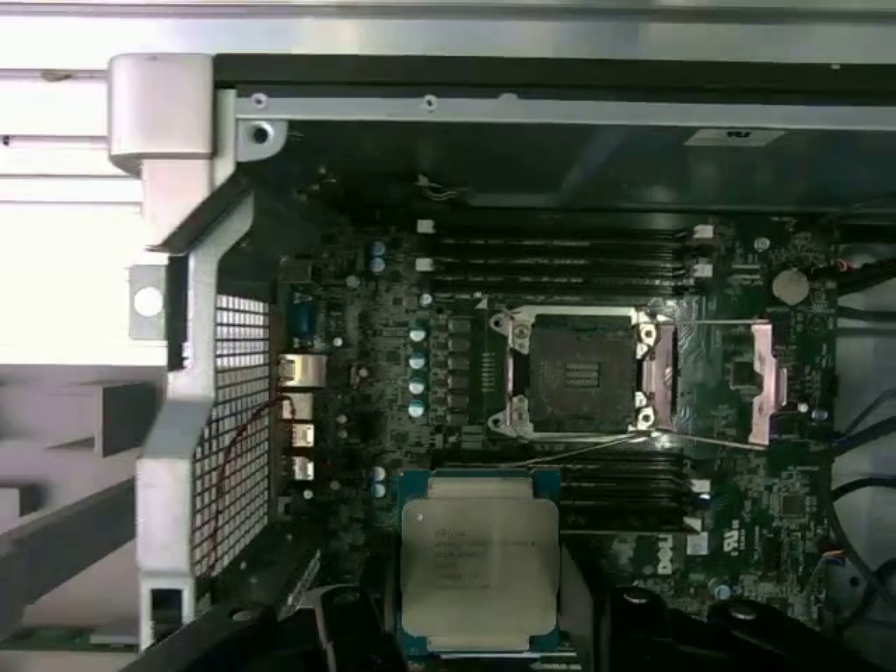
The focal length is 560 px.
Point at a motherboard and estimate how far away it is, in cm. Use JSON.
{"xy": [641, 356], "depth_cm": 30.7}
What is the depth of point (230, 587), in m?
0.205
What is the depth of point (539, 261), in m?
0.310
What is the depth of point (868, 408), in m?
0.324
